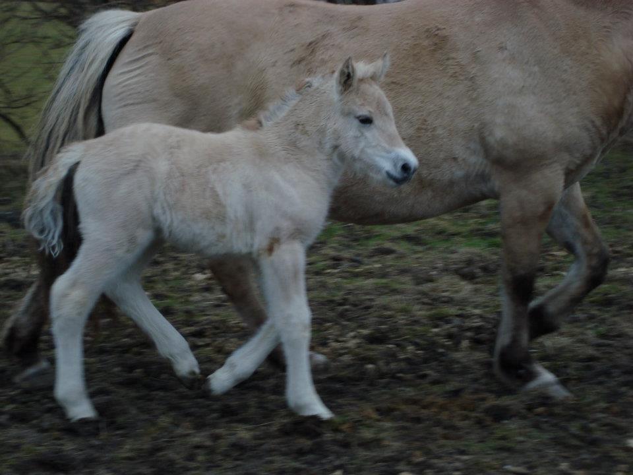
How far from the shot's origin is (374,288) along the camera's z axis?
11.5m

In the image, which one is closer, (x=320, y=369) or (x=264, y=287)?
(x=264, y=287)

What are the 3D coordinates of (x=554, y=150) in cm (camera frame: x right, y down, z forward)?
(113, -41, 854)

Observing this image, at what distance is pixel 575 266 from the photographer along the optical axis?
9633 mm

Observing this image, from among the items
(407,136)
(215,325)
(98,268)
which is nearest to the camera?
(98,268)

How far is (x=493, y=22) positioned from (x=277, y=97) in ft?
3.80

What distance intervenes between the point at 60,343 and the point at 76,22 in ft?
28.0

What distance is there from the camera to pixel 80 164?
7.32 metres

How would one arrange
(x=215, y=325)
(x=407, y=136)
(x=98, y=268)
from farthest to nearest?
(x=215, y=325), (x=407, y=136), (x=98, y=268)

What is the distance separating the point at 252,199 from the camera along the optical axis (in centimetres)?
724

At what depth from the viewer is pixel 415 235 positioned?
44.4 ft

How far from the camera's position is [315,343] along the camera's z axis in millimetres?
10000

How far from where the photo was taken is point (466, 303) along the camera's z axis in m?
11.0

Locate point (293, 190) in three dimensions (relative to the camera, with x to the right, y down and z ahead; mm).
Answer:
(-93, -192, 7348)

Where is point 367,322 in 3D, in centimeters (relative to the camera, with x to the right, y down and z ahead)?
(30, 49, 1049)

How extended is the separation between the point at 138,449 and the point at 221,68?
2507 millimetres

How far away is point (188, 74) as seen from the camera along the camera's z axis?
881cm

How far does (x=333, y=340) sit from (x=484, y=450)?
3179 mm

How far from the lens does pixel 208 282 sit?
12086 mm

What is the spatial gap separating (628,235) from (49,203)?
6.47 meters

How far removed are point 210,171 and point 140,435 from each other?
3.60 ft

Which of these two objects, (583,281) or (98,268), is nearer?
(98,268)

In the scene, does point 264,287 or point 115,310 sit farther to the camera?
point 115,310
